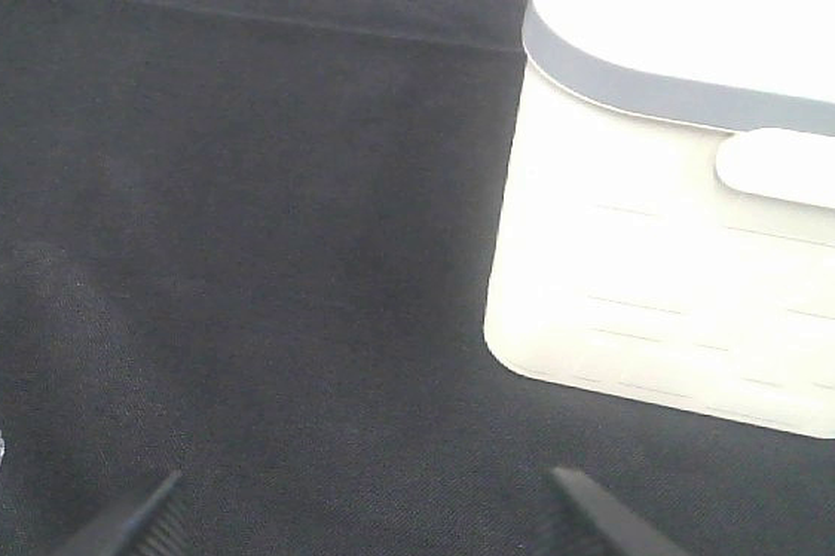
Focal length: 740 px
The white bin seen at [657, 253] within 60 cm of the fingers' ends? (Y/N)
Y
